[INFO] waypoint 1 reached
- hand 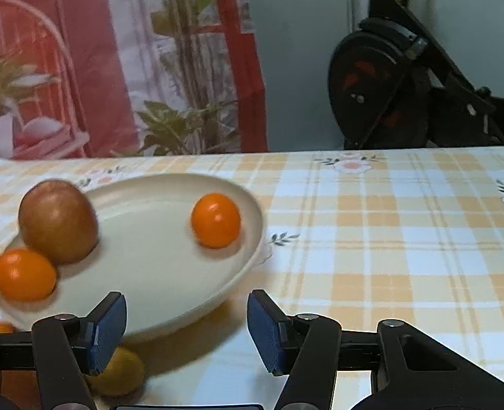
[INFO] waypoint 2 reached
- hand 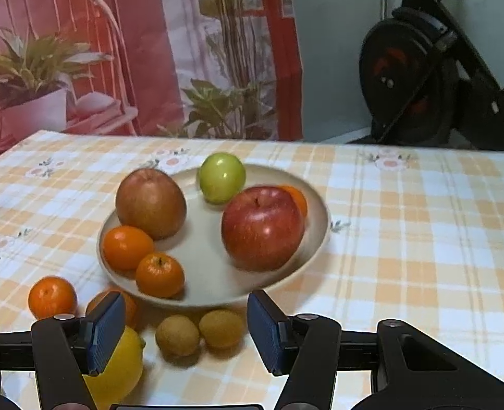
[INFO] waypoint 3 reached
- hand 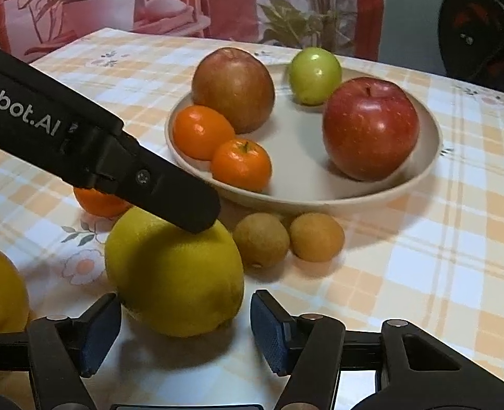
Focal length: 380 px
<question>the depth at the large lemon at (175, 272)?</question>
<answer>12.6 centimeters</answer>
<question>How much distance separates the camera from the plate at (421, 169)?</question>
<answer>22.1 centimeters</answer>
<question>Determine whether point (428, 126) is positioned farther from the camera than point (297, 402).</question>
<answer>Yes</answer>
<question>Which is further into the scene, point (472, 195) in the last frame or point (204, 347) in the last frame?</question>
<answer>Point (472, 195) in the last frame</answer>
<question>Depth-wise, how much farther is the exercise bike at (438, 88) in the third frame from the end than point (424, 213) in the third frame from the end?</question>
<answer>75.8 centimeters</answer>
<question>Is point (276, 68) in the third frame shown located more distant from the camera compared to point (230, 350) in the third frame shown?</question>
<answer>Yes</answer>
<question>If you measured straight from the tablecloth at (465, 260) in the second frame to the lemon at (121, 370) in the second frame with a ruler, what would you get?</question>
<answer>27.1 centimeters</answer>
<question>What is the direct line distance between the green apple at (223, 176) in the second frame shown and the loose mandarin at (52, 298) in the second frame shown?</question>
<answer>18.9 centimeters</answer>
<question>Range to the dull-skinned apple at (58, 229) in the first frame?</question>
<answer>24.3 centimeters</answer>
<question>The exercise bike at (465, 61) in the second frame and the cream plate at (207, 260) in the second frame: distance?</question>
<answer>109.3 centimeters</answer>
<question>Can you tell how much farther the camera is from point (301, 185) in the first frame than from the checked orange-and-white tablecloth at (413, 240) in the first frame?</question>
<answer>9.7 centimeters</answer>
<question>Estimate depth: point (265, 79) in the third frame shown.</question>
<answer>26.8 centimeters</answer>
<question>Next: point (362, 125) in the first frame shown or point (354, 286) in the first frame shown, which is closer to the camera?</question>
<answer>Point (354, 286) in the first frame shown</answer>
